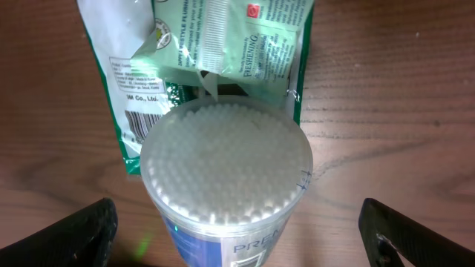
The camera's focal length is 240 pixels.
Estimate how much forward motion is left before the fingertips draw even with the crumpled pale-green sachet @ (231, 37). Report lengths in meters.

Approx. 0.048 meters

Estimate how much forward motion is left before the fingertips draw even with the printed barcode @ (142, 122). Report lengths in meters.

Approx. 0.086 meters

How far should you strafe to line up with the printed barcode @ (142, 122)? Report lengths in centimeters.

Left: 6.6 centimeters

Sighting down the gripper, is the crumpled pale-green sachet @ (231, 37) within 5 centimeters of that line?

Nope

